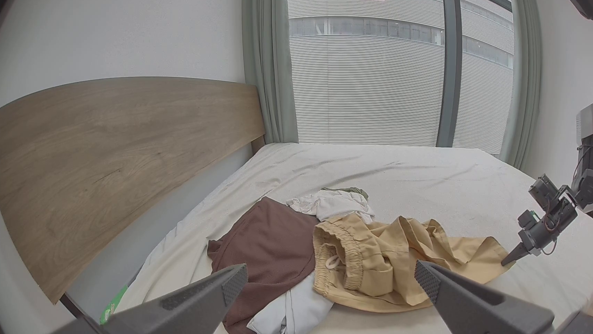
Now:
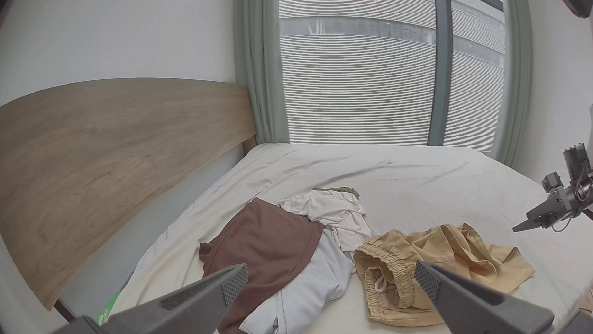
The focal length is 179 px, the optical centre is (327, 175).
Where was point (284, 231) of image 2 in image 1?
[293, 231]
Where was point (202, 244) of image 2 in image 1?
[211, 242]
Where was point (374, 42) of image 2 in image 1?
[382, 43]
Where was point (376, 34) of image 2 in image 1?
[385, 34]
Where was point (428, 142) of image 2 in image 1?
[437, 143]
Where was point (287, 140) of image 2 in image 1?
[296, 140]
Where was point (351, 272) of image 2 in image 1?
hidden
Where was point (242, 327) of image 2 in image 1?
[249, 325]
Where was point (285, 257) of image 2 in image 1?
[294, 256]
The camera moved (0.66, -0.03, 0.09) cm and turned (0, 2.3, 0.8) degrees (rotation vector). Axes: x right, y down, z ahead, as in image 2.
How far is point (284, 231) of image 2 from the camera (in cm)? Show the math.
Same point in image 1: (293, 231)
Lens distortion: small
Without the rotation = (293, 231) rotated by (0, -2.3, -0.8) degrees = (286, 232)
Shift in x = 286 − 284 = 2 px, too small to triangulate
Estimated depth ≈ 42.8 cm
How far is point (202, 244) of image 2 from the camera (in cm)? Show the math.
Same point in image 1: (211, 242)
Lens distortion: too large to triangulate
Estimated depth ≈ 37.1 cm
